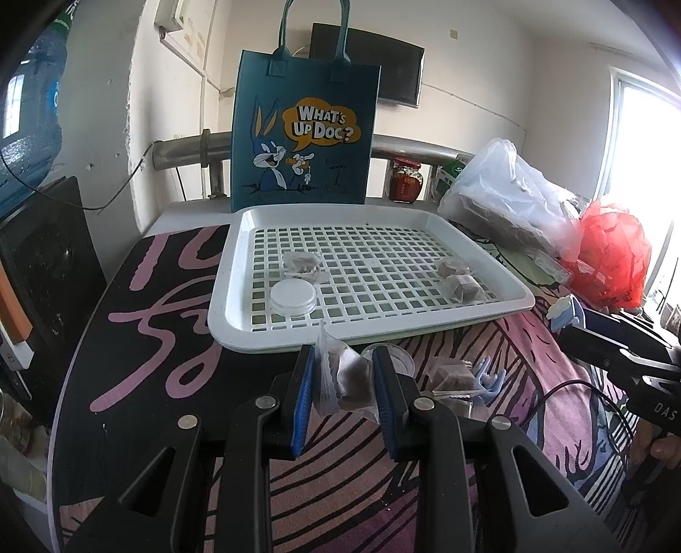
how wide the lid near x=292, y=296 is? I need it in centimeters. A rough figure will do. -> approx. 4 cm
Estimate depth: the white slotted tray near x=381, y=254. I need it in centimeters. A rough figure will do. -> approx. 31 cm
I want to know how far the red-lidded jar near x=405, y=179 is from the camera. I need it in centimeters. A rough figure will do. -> approx. 54 cm
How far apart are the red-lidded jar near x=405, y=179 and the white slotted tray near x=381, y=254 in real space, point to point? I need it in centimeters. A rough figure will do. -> approx. 31 cm
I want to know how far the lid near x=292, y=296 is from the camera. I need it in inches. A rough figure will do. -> approx. 8 in
